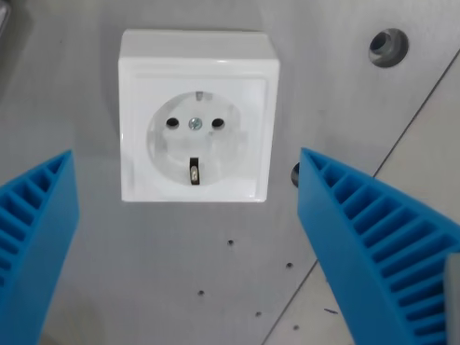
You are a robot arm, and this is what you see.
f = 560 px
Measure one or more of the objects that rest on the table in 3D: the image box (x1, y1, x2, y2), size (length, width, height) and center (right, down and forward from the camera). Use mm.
white power socket: [119, 31, 279, 201]; [61, 61, 51]; [-15, -27, 241] mm

